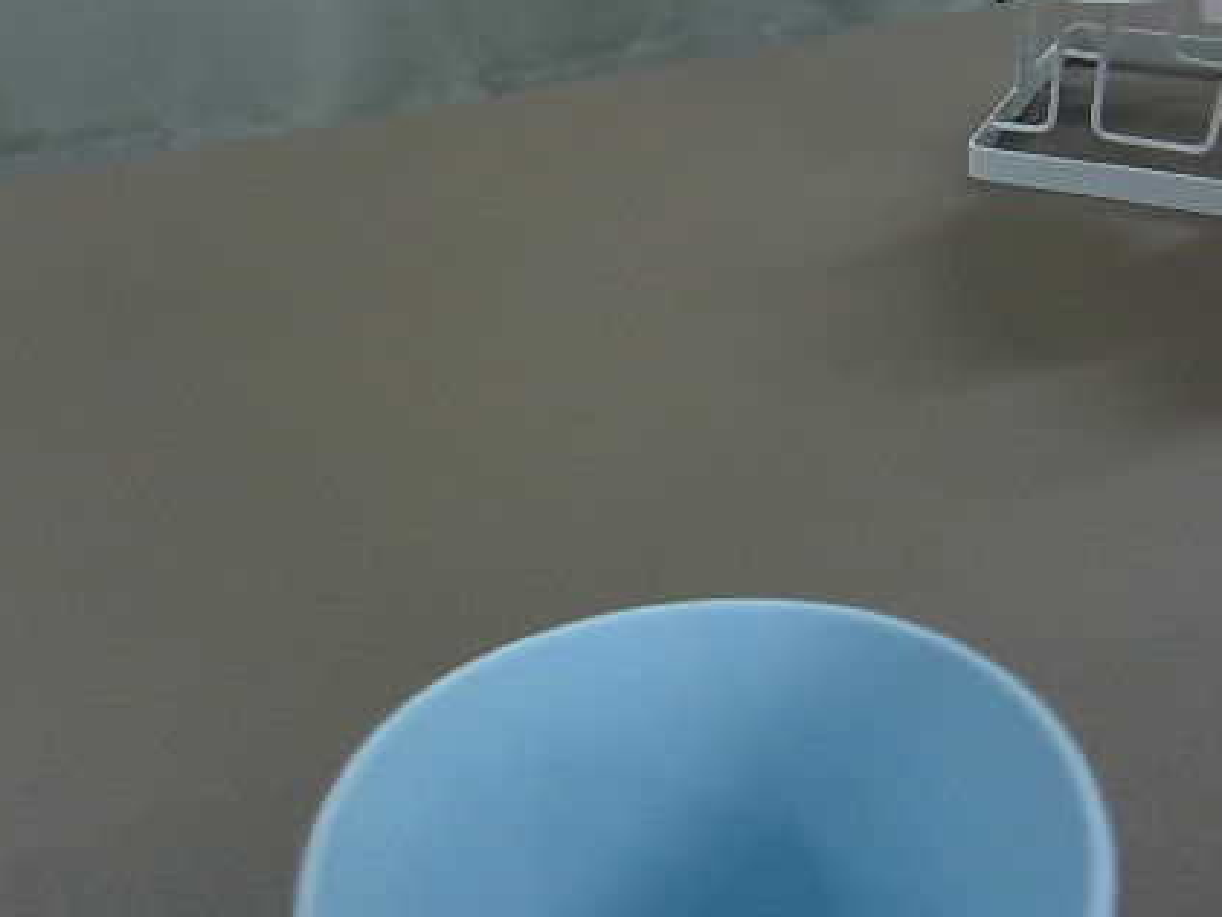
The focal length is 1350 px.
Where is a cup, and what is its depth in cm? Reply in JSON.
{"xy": [776, 834], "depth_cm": 18.4}
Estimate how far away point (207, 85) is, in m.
1.212
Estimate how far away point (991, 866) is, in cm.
16.3
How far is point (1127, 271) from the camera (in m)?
0.468
